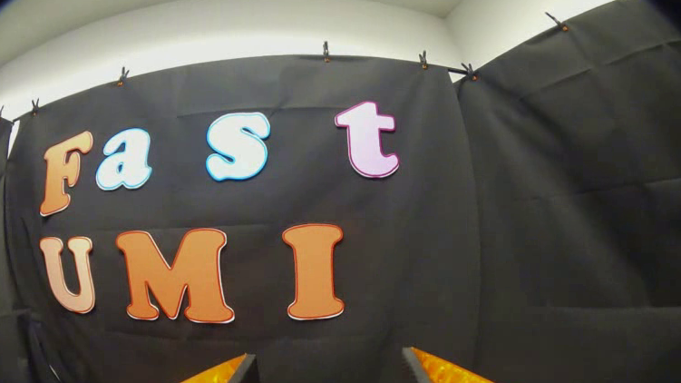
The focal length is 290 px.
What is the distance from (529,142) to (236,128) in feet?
3.32

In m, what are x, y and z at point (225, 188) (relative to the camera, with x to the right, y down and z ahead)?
(-0.346, -0.019, 0.839)

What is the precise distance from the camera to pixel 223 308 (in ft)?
2.49

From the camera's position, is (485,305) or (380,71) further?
(380,71)

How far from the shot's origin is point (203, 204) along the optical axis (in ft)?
2.67

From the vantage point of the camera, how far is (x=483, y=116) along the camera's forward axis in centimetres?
106.9

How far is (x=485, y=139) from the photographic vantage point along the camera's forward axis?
3.417 ft

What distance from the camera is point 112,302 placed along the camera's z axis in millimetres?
674

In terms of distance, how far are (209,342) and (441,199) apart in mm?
945

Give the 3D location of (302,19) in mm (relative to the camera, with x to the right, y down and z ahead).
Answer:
(-167, -964, 1156)

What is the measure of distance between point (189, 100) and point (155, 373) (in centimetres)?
110.8

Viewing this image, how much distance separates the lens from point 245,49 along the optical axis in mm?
1021

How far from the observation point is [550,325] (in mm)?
657

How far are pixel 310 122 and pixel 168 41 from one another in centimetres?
84.3

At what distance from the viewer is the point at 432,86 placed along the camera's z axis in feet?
3.72

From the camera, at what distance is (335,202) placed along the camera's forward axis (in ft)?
2.95

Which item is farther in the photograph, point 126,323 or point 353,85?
point 353,85

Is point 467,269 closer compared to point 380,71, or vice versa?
point 467,269

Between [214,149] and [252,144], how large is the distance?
4.87 inches

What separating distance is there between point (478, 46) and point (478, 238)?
1.52 metres

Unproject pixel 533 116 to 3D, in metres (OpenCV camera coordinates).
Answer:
(0.703, -0.347, 0.867)
